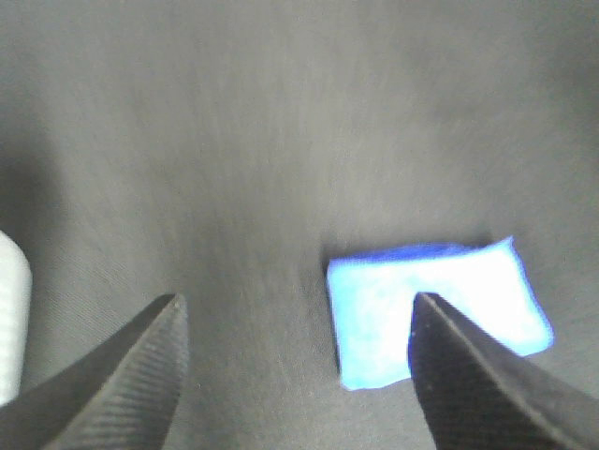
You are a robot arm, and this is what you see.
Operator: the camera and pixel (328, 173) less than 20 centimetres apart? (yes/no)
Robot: No
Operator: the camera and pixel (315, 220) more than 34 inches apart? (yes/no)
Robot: No
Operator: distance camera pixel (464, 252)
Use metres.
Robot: 0.420 metres
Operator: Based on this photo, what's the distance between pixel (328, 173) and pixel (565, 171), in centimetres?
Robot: 25.4 centimetres
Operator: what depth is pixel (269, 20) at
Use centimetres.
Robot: 45.9 centimetres
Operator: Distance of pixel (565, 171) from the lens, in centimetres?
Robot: 48.4 centimetres
